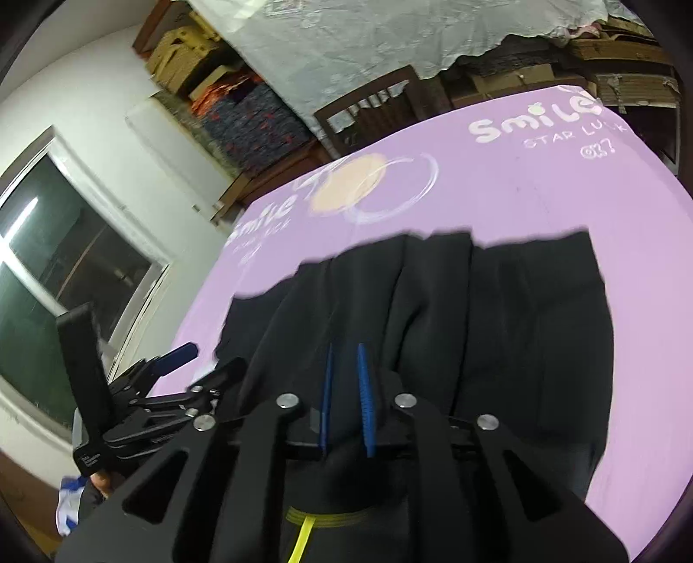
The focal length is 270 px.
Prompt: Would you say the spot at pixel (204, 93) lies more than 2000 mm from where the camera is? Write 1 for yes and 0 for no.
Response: 0

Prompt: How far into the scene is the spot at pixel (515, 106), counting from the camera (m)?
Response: It's roughly 0.287 m from the lens.

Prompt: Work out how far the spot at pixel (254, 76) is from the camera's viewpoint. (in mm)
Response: About 1014 mm from the camera.

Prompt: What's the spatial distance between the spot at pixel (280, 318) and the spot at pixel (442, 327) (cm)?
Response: Around 15.3 cm.

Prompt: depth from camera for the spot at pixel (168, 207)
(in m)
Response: The camera is 1.093 m from the spot at pixel (168, 207).

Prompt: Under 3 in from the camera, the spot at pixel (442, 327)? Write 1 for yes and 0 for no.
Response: 0

